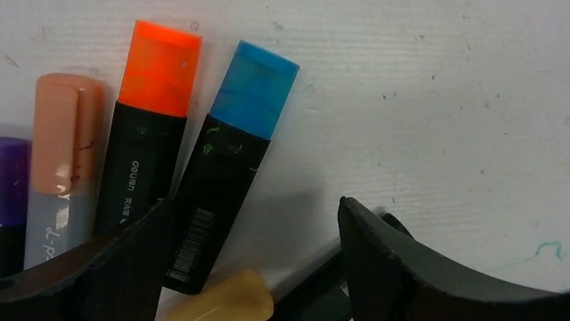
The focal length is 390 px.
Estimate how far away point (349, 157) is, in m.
0.170
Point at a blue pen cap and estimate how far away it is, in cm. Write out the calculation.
Position in the image: (249, 103)
Endpoints: (238, 128), (271, 52)
Apparent size = √((271 - 238)² + (128 - 52)²) = 83 px
Physical size ≈ 3.2 cm
Distance = focal length · physical size / apparent size = 390 · 3.2 / 83 = 15.0 cm
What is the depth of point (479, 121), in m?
0.175
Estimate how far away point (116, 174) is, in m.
0.147
